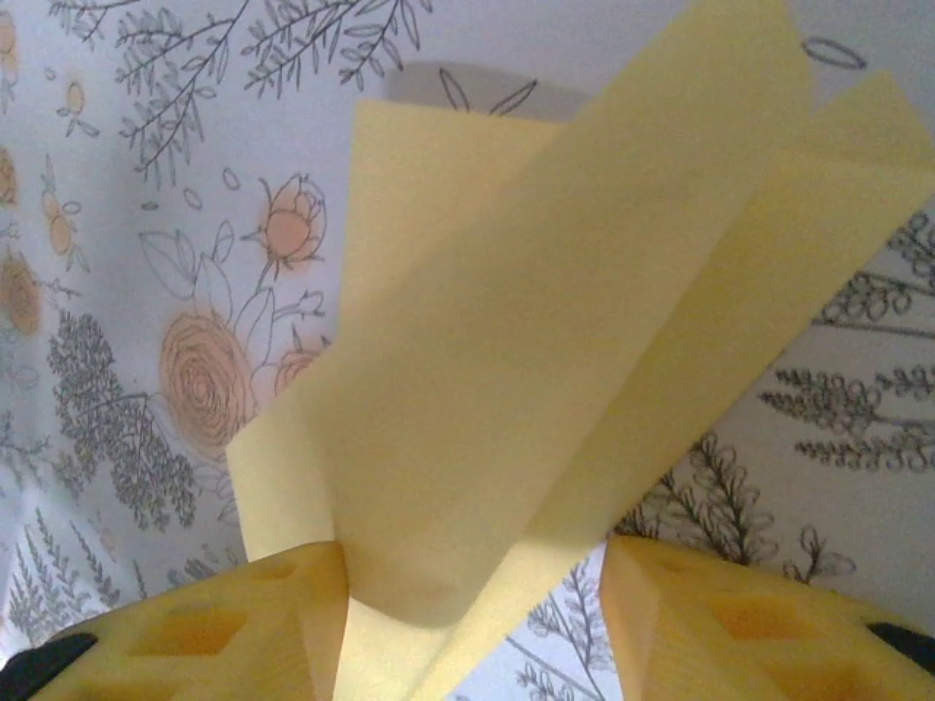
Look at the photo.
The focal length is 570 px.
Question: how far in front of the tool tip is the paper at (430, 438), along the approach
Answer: 1.6 centimetres

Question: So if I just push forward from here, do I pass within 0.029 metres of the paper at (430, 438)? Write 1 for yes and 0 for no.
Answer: 1

